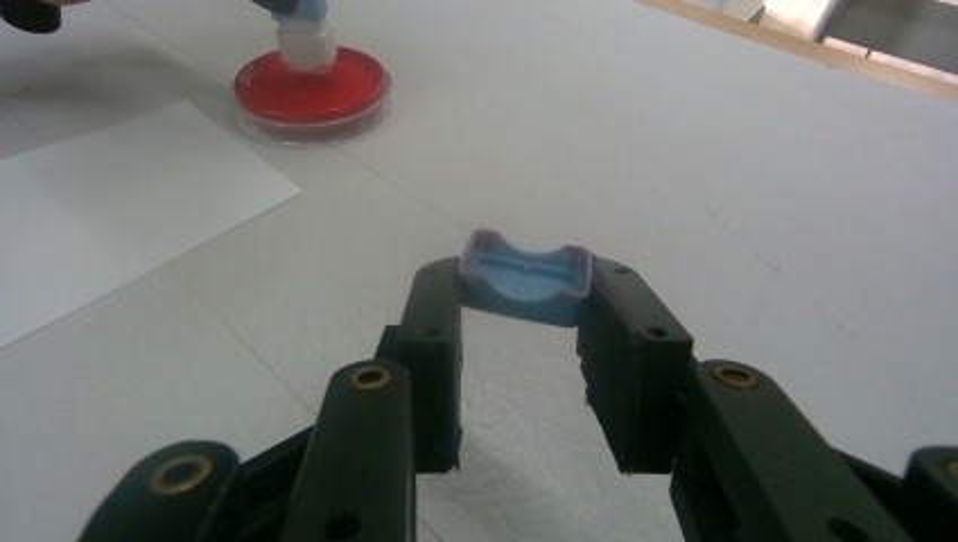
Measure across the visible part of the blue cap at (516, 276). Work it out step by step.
True span ≈ 2.3 cm
Edge pixels: (458, 266), (589, 290)
Span in pixels = √((589 − 458)² + (290 − 266)²) = 133 px
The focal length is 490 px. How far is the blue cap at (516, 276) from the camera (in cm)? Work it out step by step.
Distance from the camera = focal length × true span ÷ span in pixels = 490 × 2.3 ÷ 133 = 8.5 cm
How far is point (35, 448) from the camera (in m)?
0.135
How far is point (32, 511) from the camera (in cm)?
12.5
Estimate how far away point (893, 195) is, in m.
0.238
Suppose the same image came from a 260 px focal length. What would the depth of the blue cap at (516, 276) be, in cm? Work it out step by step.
Distance from the camera = focal length × true span ÷ span in pixels = 260 × 2.3 ÷ 133 = 4.5 cm
